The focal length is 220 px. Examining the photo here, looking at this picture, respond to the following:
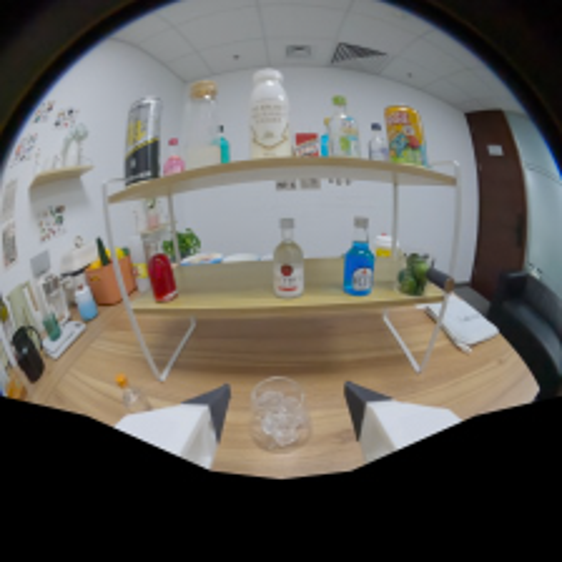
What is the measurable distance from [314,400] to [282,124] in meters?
0.384

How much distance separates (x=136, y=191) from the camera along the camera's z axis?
21.1cm

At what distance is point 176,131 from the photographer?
156.4 cm

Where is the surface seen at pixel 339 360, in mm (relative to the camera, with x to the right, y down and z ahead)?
(110, 145, 383)

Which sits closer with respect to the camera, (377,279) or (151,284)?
(151,284)

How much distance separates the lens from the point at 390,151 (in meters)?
0.223

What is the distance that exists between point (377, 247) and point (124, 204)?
56.01 inches

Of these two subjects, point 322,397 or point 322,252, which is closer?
point 322,397

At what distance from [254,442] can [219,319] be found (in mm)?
351

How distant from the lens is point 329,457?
20.4 cm

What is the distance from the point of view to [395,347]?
0.395 meters

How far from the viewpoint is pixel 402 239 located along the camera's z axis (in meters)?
2.043

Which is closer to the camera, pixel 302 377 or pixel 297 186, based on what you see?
pixel 302 377

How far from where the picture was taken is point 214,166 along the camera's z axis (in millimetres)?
201

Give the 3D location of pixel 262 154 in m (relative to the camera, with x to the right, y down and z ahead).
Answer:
(-0.022, -0.147, 0.221)

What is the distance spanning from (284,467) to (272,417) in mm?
78

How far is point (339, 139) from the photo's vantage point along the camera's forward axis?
20.5 centimetres
